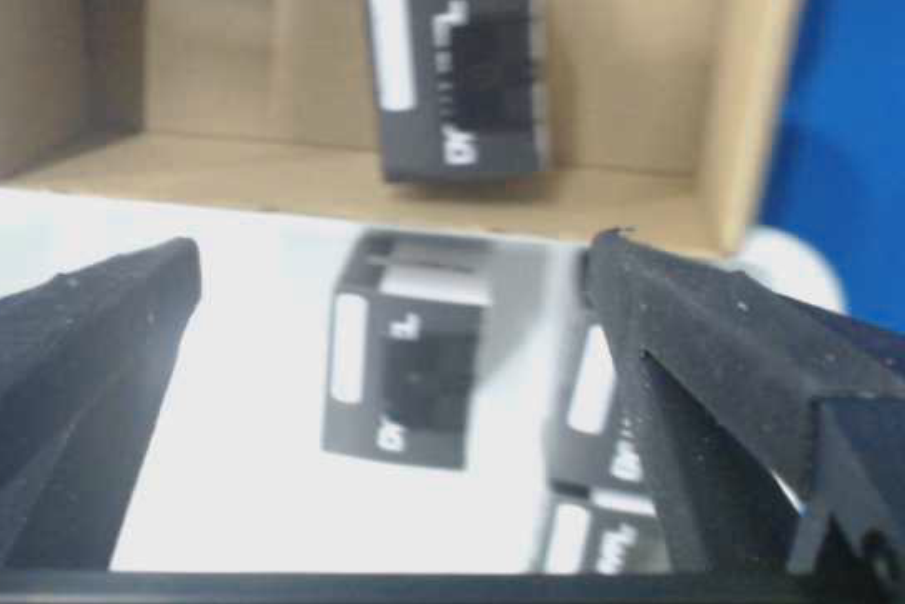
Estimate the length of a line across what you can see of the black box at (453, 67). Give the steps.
Actual size ≈ 4.6 cm
Endpoints: (375, 72), (543, 63)
Size in the image = √((543 - 375)² + (72 - 63)²) = 168 px
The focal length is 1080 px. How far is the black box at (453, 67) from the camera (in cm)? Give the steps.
Depth = focal length × actual size / size in the image = 1080 × 4.6 / 168 = 29.6 cm
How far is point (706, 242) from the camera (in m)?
0.30
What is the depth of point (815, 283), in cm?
31.7
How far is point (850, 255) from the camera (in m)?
0.35
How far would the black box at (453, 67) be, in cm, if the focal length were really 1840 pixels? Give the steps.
Depth = focal length × actual size / size in the image = 1840 × 4.6 / 168 = 50.4 cm
